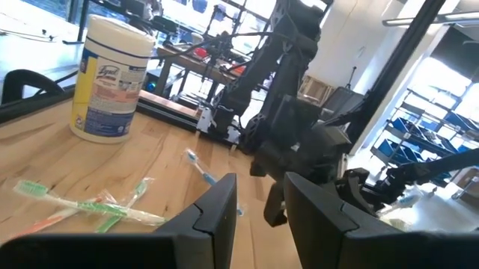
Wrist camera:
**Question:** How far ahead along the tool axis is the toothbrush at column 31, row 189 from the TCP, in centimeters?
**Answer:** 15.2 centimeters

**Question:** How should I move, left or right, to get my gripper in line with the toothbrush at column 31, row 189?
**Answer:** left

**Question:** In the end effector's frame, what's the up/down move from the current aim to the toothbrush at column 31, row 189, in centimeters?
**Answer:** down 10.3 centimeters

